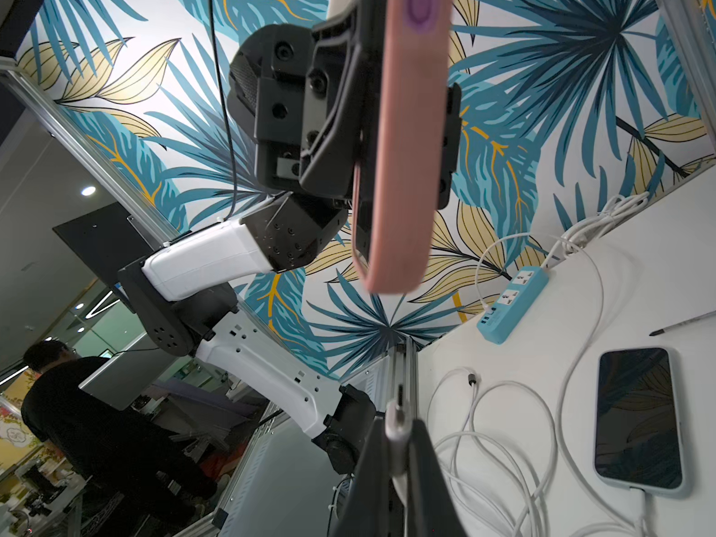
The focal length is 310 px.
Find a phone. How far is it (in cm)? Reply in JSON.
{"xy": [638, 437], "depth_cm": 30.7}
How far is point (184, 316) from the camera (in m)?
0.39
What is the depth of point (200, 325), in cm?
40.1
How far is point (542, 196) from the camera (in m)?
0.64
